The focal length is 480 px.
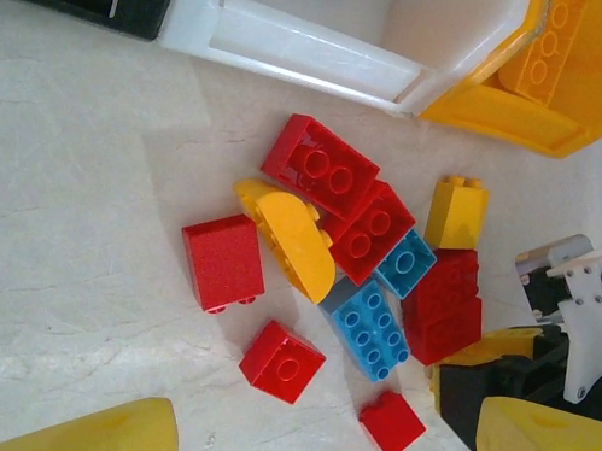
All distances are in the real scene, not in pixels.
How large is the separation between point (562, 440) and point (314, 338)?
21.5cm

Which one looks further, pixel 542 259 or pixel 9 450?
pixel 542 259

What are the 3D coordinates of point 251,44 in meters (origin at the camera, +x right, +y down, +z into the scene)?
(-0.018, -0.067, 0.179)

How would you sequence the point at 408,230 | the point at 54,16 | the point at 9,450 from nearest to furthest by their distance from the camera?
the point at 9,450
the point at 54,16
the point at 408,230

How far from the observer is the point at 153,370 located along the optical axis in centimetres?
23.8

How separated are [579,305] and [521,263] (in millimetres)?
35

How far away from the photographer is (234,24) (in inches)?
6.71

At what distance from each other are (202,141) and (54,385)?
13.0 cm

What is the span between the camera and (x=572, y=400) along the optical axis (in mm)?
228

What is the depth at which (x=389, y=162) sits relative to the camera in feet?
0.875

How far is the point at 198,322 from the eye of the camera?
241mm

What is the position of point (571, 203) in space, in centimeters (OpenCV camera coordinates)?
(20.7, -1.7, 35.1)

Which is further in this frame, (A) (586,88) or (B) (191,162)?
(A) (586,88)

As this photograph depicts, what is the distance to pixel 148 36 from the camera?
167 millimetres

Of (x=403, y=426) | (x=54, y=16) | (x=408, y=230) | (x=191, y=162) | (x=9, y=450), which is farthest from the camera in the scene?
(x=403, y=426)

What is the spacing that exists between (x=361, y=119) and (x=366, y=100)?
0.038 metres

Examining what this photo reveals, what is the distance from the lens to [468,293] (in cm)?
29.3

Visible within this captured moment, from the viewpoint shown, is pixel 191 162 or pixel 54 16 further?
pixel 191 162

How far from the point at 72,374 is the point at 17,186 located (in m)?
0.089

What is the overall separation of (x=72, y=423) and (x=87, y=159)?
145mm

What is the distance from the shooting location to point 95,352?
0.730ft

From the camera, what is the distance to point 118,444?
0.231ft

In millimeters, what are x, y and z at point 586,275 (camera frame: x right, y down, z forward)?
(135, 23, 215)
